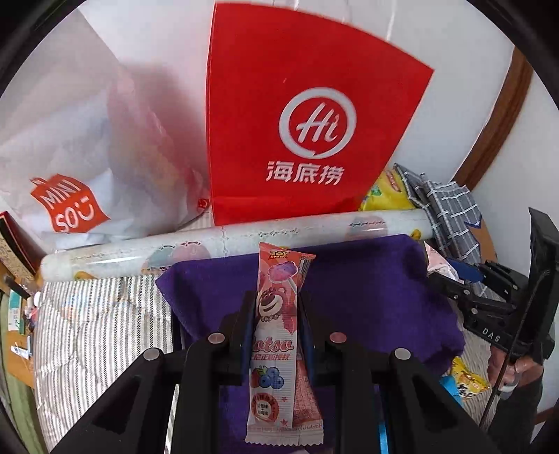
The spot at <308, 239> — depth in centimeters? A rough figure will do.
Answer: 25
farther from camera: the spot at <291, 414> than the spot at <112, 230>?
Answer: Nope
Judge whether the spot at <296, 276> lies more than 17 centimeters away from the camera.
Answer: Nope
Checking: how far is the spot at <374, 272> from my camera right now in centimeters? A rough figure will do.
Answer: 27
